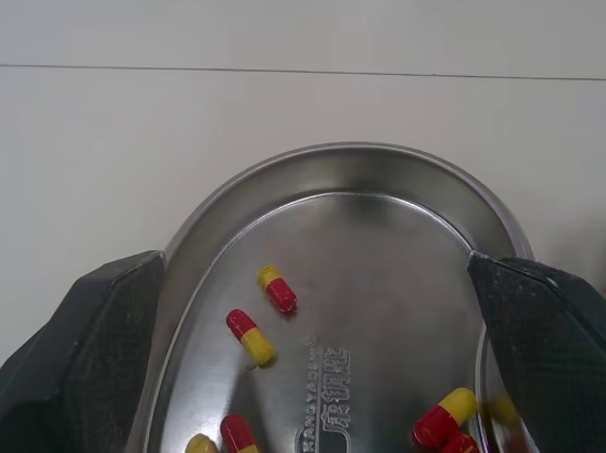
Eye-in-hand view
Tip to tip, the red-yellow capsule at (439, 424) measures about 0.022 m.
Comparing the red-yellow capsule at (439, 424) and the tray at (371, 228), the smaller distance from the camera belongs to the red-yellow capsule.
